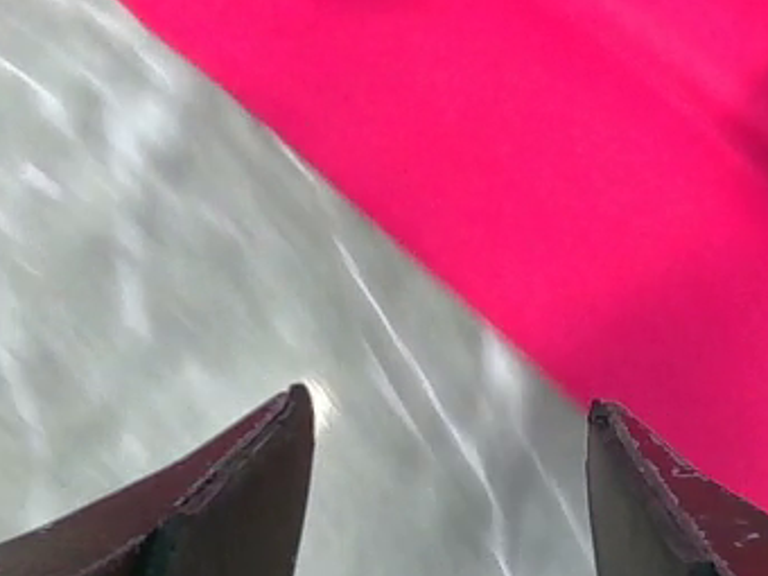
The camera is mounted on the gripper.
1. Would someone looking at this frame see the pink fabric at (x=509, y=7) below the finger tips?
no
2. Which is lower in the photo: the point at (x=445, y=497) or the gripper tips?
the point at (x=445, y=497)
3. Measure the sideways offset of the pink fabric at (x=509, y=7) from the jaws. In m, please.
right: 0.013 m
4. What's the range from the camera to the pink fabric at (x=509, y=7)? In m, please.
about 0.334 m
